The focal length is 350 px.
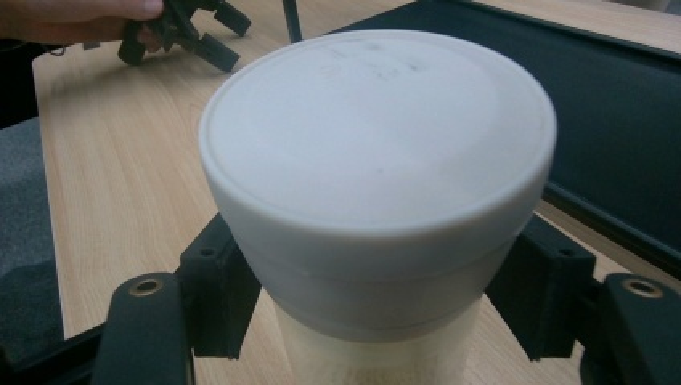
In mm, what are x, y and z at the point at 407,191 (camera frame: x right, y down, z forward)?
(10, 0, 51)

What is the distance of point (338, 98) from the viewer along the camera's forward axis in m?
0.07

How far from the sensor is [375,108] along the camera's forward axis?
64 millimetres

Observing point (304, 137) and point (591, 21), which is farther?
point (591, 21)

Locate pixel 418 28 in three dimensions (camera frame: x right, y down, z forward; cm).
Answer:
(8.4, -17.7, 37.4)

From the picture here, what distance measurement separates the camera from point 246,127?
2.45 inches

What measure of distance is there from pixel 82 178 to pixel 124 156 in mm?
33

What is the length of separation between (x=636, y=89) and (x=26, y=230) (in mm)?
1550

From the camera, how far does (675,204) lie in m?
0.18

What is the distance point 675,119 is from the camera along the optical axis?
0.733ft

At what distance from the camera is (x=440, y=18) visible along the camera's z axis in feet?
1.27

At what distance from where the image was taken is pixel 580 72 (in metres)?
0.28

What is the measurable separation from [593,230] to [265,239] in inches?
7.73

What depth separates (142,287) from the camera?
65 millimetres

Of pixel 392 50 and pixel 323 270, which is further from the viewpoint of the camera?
pixel 392 50

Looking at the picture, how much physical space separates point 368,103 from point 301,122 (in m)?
0.01

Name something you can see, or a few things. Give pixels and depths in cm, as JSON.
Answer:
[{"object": "cream container", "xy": [378, 161], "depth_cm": 5.5}]

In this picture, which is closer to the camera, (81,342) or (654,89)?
(81,342)
